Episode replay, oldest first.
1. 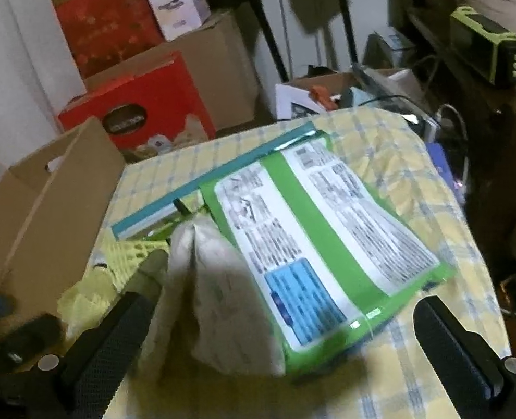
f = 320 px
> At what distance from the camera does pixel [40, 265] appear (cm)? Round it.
26 centimetres
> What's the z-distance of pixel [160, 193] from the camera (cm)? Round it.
38 centimetres
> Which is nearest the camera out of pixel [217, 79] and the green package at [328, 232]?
the green package at [328, 232]
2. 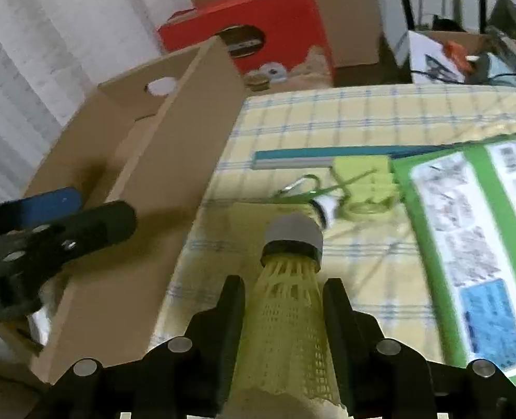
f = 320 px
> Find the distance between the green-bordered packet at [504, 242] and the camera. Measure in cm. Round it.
17 centimetres
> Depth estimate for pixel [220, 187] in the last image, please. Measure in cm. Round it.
32 centimetres
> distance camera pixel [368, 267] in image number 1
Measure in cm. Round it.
21 centimetres
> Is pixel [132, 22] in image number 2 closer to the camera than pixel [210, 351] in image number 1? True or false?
false
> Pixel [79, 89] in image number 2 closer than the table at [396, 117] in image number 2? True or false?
false
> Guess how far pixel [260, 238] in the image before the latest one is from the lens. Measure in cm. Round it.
25 centimetres
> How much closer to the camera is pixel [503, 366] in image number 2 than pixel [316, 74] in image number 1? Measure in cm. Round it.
79 centimetres
